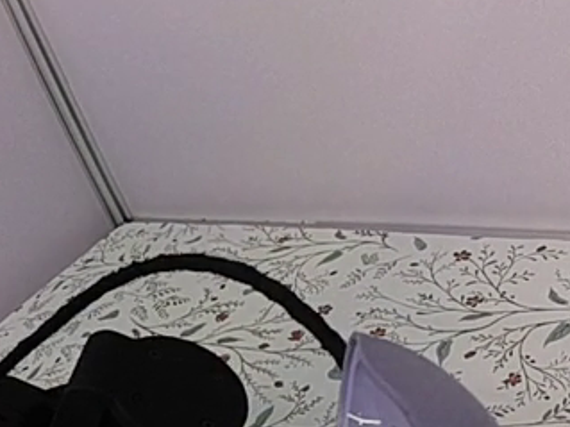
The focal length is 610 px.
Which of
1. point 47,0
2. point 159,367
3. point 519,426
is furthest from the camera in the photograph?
point 47,0

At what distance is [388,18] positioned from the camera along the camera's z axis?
570 millimetres

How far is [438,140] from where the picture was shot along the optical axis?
608mm

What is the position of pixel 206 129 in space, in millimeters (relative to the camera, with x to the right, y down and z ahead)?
(-104, -112, 804)

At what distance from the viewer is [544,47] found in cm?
49.2

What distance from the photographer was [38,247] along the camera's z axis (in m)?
0.94

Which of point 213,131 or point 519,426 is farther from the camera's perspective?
point 213,131

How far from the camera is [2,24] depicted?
0.88 m

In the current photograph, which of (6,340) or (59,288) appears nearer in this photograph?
(6,340)

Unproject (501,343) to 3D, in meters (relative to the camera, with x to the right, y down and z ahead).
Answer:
(0.174, 0.101, 0.458)

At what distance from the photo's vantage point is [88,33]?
840 mm

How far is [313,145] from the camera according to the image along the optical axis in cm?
71.0

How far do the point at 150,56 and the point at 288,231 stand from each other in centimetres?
29.9

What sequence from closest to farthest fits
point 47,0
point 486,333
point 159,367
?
point 159,367
point 486,333
point 47,0

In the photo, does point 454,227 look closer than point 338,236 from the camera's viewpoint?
Yes

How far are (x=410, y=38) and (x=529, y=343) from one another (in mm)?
304

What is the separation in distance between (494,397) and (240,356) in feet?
0.81

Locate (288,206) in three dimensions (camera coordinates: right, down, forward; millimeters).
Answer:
(5, -9, 788)

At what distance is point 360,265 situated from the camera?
631 millimetres

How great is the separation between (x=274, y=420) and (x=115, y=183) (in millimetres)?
639

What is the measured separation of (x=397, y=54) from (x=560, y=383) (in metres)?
0.35

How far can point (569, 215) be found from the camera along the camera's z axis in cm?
55.6

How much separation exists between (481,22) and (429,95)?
9.8 cm
